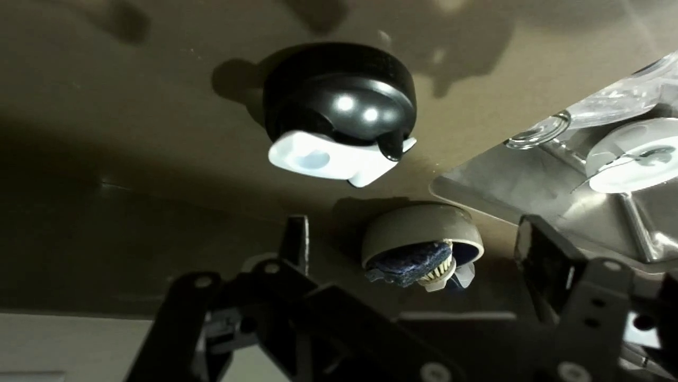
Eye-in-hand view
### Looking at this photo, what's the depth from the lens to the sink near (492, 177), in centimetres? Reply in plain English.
The depth of the sink near (492, 177) is 49.1 centimeters.

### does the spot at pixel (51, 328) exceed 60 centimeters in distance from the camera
nope

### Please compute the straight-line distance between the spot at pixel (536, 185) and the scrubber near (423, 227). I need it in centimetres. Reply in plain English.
The actual distance between the spot at pixel (536, 185) and the scrubber near (423, 227) is close to 30.8 centimeters.

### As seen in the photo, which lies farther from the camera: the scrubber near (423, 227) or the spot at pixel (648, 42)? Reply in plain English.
Seen from the camera, of the scrubber near (423, 227) and the spot at pixel (648, 42) the further one is the scrubber near (423, 227).

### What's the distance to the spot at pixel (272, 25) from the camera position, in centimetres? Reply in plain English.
The spot at pixel (272, 25) sits 19.4 centimeters from the camera.

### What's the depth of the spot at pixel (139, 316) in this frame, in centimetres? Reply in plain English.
The spot at pixel (139, 316) sits 31.1 centimeters from the camera.

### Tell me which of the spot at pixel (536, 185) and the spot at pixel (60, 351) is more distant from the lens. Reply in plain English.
Given the spot at pixel (536, 185) and the spot at pixel (60, 351), the farther one from the lens is the spot at pixel (536, 185).

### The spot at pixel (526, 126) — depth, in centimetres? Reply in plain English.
From the viewpoint of this photo, the spot at pixel (526, 126) is 28.5 centimeters away.

